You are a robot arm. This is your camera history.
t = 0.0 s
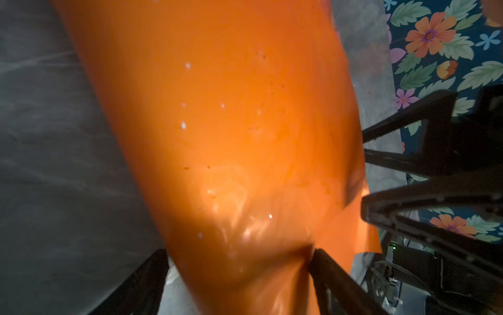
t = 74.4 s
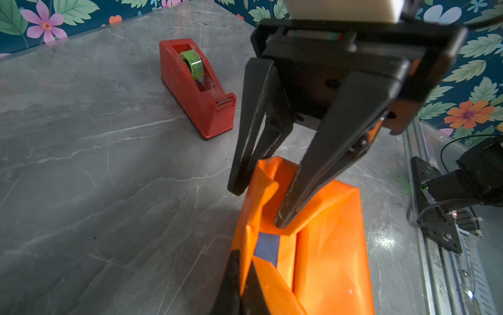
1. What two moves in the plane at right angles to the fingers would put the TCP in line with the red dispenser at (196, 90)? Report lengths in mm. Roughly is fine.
65 mm left, then 56 mm up
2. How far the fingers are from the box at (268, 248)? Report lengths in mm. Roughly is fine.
19 mm
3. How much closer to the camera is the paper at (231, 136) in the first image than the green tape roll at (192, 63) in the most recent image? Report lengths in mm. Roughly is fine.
207 mm
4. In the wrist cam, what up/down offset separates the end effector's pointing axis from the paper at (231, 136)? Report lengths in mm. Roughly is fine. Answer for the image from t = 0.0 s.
68 mm up
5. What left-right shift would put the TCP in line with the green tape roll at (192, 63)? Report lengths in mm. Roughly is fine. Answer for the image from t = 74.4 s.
70 mm left
